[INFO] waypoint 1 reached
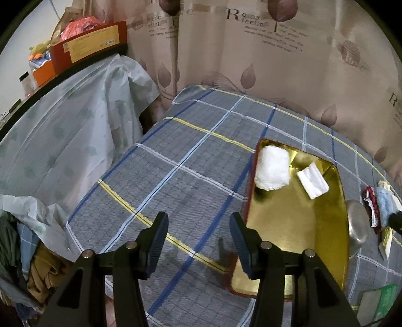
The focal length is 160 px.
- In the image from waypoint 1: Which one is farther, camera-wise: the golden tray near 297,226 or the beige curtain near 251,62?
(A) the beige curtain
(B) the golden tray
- (A)
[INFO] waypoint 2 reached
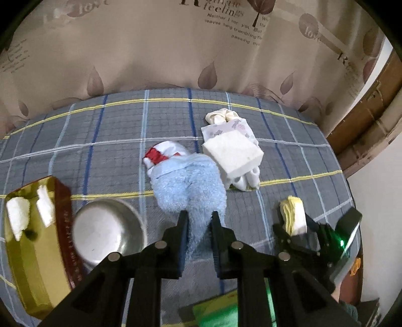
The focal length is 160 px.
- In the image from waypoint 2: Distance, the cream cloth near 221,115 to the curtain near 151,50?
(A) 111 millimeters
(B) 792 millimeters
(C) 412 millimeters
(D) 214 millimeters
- (D)
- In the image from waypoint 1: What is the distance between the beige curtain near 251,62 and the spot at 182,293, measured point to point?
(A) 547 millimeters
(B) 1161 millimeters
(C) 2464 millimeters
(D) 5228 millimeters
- (A)
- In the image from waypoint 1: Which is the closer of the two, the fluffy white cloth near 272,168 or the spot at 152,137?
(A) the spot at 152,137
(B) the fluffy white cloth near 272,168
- (B)
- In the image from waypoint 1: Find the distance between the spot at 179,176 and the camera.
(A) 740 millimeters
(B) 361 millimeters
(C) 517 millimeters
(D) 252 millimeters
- (D)
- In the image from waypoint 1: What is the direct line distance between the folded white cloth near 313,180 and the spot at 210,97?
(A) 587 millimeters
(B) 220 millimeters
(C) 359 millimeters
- (C)
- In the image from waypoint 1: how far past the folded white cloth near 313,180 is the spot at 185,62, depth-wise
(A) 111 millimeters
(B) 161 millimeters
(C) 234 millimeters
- (B)
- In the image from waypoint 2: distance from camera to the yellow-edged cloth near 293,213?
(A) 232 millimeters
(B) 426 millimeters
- (A)
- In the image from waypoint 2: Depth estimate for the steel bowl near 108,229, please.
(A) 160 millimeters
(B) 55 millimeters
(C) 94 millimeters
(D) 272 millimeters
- (A)
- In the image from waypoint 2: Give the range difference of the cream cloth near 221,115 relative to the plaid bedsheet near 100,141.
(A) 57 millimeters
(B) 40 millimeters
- (A)
